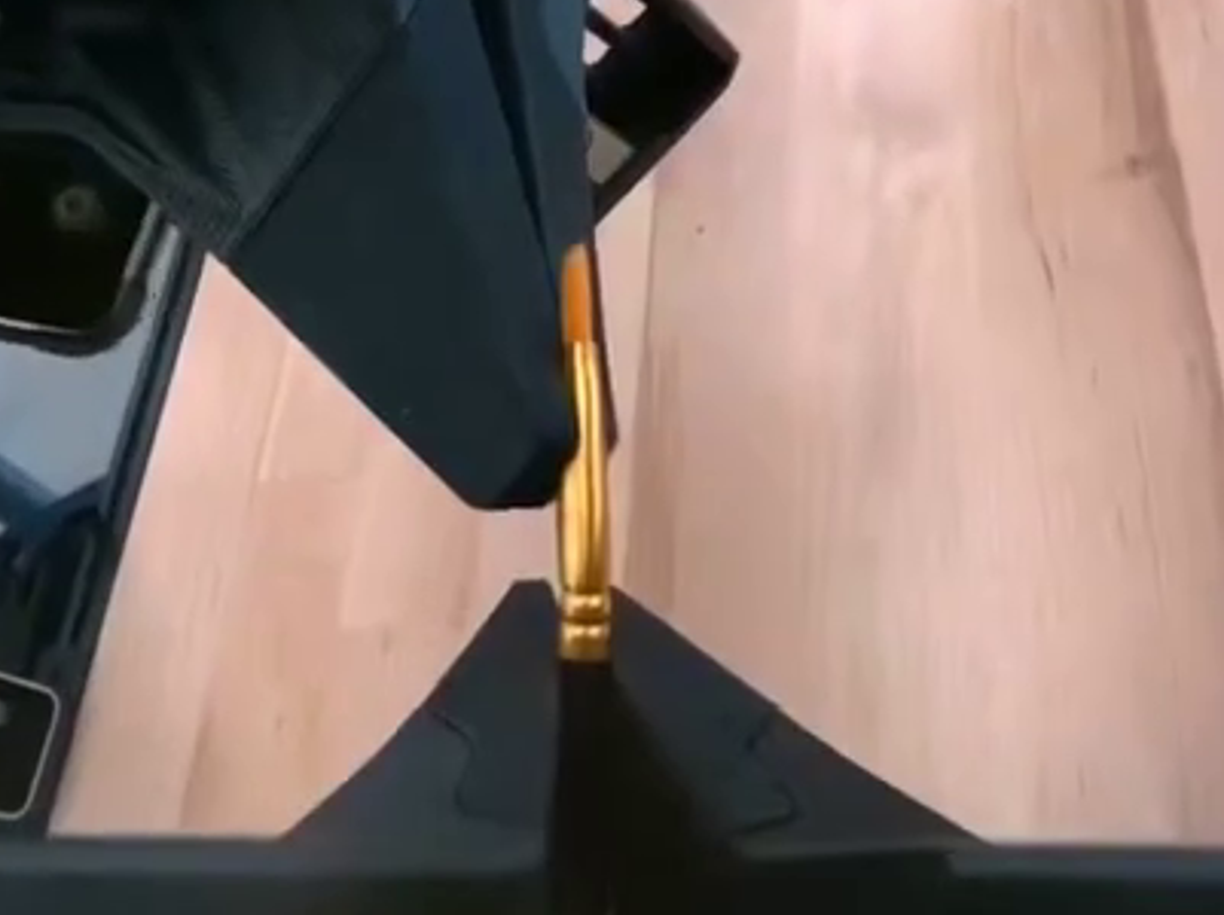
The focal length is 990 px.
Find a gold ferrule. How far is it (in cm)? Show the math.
Pixel: (578, 532)
Edges: (583, 242), (583, 663)
Size in the image = 663 - 242 = 421 px
Actual size ~ 3.9 cm
Depth = focal length * actual size / size in the image = 990 * 3.9 / 421 = 9.2 cm
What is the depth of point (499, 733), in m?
0.071
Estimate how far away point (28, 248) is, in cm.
15.2
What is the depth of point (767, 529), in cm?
25.6
